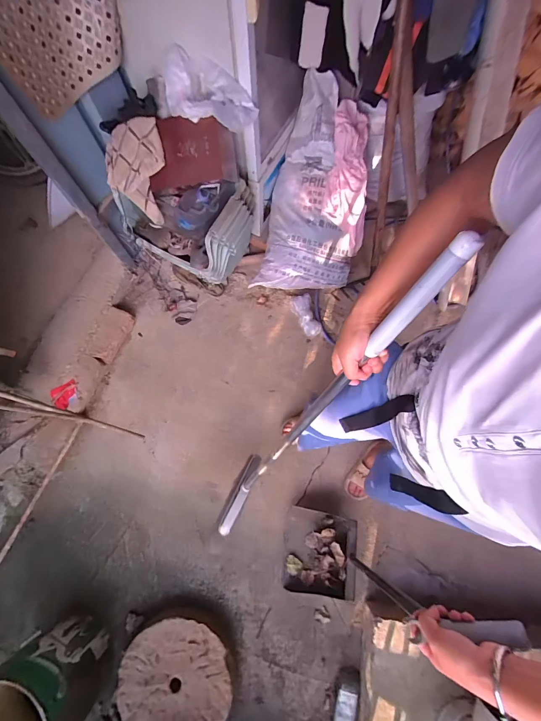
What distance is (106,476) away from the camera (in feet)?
4.134

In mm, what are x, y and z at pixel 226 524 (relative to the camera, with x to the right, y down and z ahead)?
(-127, 475, 924)

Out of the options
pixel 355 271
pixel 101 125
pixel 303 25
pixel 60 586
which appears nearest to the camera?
pixel 303 25

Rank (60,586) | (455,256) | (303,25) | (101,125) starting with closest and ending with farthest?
(455,256) → (303,25) → (101,125) → (60,586)

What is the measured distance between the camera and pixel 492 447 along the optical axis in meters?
0.276

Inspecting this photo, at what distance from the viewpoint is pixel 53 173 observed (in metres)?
1.042

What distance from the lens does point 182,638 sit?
3.341 feet

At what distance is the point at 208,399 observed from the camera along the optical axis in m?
1.346

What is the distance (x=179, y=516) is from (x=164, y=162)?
1.216 meters

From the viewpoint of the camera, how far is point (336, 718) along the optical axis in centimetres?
101.9

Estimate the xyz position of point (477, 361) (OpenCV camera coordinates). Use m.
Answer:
(0.167, 0.001, 0.258)

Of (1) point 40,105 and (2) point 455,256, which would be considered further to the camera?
(1) point 40,105

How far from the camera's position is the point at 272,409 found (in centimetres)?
134.4

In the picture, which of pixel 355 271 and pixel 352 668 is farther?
pixel 355 271

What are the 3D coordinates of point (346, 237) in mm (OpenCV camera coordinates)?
(305, -497, 1288)

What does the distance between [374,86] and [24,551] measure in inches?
80.37

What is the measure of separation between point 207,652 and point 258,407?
0.817 meters

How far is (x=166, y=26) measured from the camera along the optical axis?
888 millimetres

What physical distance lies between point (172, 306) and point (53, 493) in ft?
2.943

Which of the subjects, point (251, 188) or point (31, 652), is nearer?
point (31, 652)

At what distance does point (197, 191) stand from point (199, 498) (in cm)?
108.3

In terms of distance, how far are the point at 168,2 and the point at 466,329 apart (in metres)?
1.130

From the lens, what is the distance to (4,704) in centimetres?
94.2
